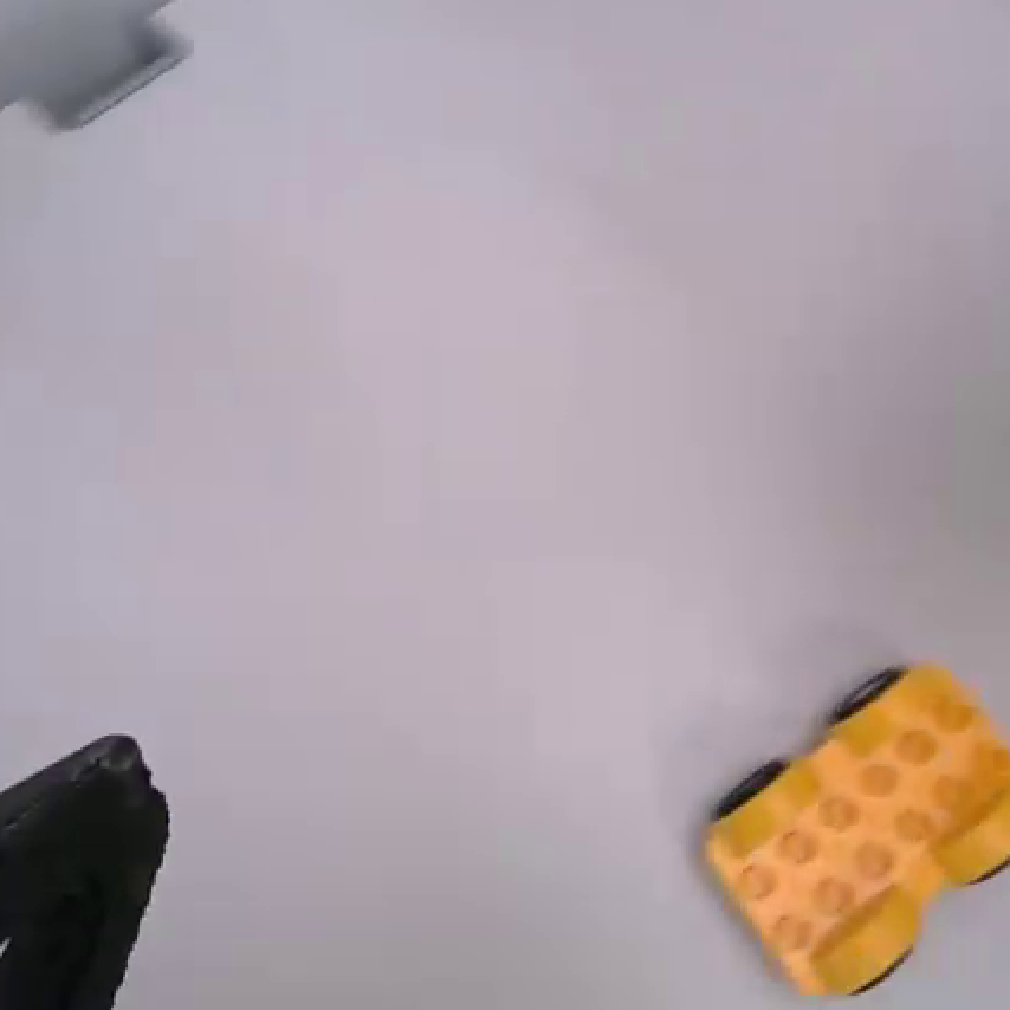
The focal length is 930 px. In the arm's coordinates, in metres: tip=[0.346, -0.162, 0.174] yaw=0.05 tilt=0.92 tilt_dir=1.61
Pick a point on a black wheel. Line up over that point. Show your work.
Black wheel: at (765, 777)
Going straight down, the gripper lands at: (586, 875)
Error right in the image: about 0.054 m
Error up in the image: about 0.027 m
Image right, in the arm's axes = (cos(yaw), sin(yaw)) = (cos(0.05), sin(0.05)) = (0.999, 0.050)
Image up, in the arm's axes = (-sin(yaw), cos(yaw)) = (-0.050, 0.999)
Move = error right * image right + error up * image up = 0.054 * (0.999, 0.050) + 0.027 * (-0.050, 0.999) = (0.053, 0.030) m
New position = tip + move = (0.346, -0.162) + (0.053, 0.030) = (0.399, -0.132) m
Distance to move = sqrt(0.053^2 + 0.030^2) = 0.061 m
Lined up before the move (within 0.02 m)? 0.061 >= 0.02, so no
